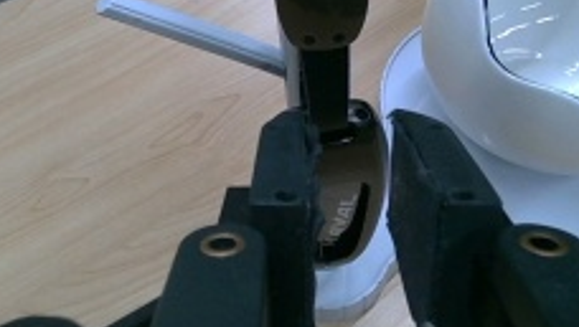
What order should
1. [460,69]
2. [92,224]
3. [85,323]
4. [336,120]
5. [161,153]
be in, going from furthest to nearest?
[161,153]
[92,224]
[85,323]
[460,69]
[336,120]

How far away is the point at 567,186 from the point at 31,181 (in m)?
0.280

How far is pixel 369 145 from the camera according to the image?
0.490 ft

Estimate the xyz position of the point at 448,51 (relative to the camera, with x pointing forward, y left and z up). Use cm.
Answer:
(24.0, -7.0, 5.0)

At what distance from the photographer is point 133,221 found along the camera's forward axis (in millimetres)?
287

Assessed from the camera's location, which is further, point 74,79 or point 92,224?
point 74,79

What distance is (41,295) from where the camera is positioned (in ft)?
0.876

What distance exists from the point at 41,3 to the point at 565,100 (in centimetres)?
35.5

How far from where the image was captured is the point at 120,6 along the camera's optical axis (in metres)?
0.132

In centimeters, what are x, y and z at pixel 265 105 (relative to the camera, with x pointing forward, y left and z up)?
(32.8, 1.4, 3.5)

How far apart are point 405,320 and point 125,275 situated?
0.133 metres

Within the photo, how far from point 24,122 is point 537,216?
0.289 meters

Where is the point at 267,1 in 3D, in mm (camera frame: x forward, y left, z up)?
(384, 15, 115)

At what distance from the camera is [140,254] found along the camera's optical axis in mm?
276

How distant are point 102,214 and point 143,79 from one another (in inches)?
3.80

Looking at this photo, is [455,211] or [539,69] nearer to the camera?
[455,211]

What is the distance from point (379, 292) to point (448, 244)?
185mm

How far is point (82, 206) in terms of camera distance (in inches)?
11.57

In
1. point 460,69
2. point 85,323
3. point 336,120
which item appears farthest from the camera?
point 85,323

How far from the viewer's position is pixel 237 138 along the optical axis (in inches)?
12.42

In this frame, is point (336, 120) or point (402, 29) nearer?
point (336, 120)

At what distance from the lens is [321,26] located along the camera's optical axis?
3.97 inches

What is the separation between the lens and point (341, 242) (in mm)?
193
